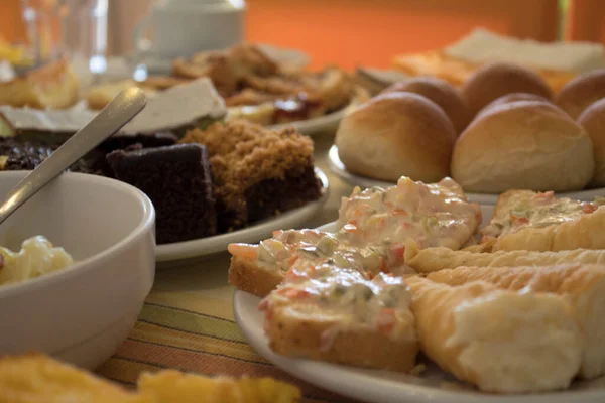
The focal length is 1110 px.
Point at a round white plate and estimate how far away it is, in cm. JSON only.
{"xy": [244, 233], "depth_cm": 61.1}
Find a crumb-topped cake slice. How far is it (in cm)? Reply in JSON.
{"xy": [257, 170], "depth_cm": 66.0}
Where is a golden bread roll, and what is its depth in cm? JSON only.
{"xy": [498, 334], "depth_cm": 45.2}
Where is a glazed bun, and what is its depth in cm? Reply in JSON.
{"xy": [522, 150], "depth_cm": 67.6}
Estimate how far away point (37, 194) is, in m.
0.564
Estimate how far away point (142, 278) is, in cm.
49.6
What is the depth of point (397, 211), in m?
0.570
